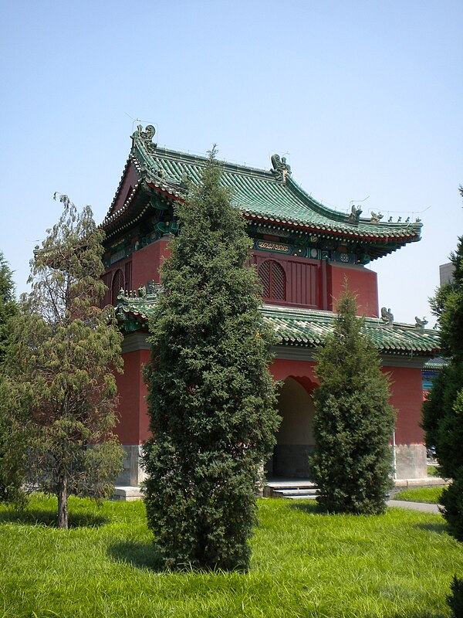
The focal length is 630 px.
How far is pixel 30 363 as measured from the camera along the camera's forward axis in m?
9.24

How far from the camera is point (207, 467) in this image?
6418 mm

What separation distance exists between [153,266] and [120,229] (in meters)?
1.81

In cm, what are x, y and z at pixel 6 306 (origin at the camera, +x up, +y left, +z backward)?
(5, 439, -1220)

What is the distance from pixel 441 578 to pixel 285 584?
1.75 m

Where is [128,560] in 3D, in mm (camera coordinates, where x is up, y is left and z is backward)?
(-2738, 1123, -6820)

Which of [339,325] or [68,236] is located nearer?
[68,236]

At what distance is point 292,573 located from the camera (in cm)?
631

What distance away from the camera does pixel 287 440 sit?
1767 cm

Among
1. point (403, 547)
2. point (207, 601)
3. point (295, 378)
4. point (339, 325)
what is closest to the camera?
point (207, 601)

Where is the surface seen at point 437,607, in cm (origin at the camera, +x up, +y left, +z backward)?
(-258, -178, -540)

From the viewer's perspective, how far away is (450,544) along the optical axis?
8141mm

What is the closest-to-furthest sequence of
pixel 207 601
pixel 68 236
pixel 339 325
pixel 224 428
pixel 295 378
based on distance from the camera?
pixel 207 601
pixel 224 428
pixel 68 236
pixel 339 325
pixel 295 378

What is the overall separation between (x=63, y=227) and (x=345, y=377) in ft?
18.4

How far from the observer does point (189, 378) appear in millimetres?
6676

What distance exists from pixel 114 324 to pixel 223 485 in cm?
444

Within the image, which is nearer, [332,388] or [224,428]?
[224,428]

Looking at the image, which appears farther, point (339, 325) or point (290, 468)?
point (290, 468)

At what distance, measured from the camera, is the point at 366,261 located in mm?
18203

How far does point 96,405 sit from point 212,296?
144 inches

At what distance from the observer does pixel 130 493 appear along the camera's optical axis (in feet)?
41.0

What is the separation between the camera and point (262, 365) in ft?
22.4

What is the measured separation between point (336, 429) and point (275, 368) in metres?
3.77
